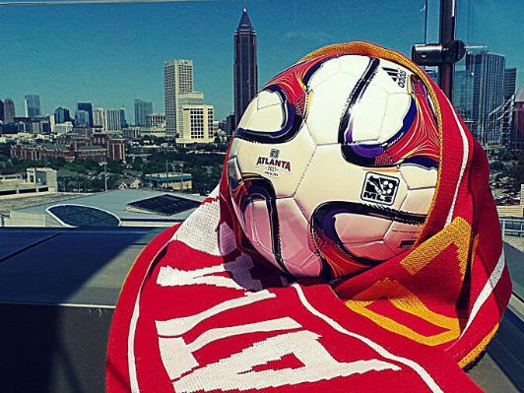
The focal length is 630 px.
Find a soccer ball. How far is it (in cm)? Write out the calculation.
Position in the image: (335, 164)
Edge pixels: (272, 263), (400, 64)
Size in pixels = √((400 - 272)² + (263 - 64)²) = 237 px
Actual size ≈ 22.0 cm
Depth = focal length · actual size / size in pixels = 630 · 22.0 / 237 = 58.5 cm
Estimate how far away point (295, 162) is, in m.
0.586
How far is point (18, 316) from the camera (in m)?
0.652
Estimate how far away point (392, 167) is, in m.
0.567
